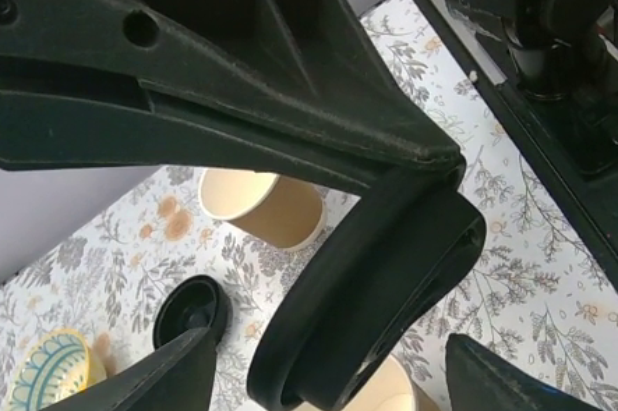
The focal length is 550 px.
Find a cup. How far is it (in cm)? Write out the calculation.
Pixel: (281, 209)
Endpoints: (200, 185), (324, 226)
Size in the image = √((324 − 200)² + (226 − 185)²) = 131 px
Physical size ≈ 11.6 cm
Depth = focal length × physical size / size in the image = 550 × 11.6 / 131 = 48.7 cm
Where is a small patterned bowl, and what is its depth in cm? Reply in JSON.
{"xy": [60, 367], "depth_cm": 58.8}
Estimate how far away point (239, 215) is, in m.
0.435
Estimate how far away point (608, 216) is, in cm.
37.7
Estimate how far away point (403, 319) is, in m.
0.133
